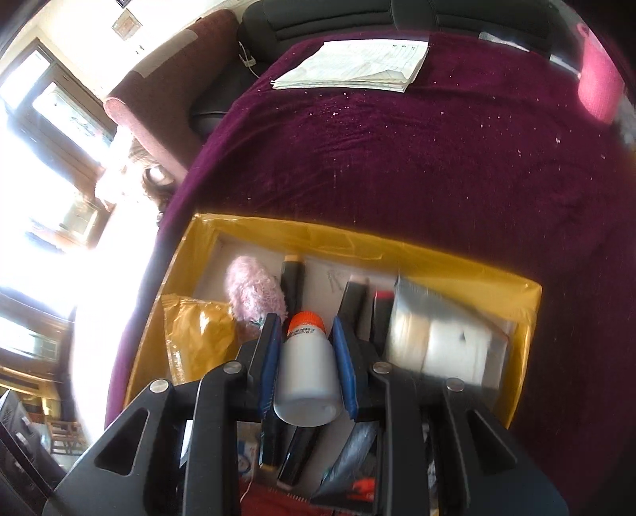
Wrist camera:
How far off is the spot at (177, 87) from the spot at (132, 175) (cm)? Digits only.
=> 67.8
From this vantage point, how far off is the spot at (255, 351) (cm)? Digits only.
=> 8.8
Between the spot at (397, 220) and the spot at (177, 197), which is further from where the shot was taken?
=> spot at (177, 197)
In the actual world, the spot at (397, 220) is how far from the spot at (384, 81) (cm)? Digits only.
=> 17.8
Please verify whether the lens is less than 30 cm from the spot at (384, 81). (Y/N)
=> Y.
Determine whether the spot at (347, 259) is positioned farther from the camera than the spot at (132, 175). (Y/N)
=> N.
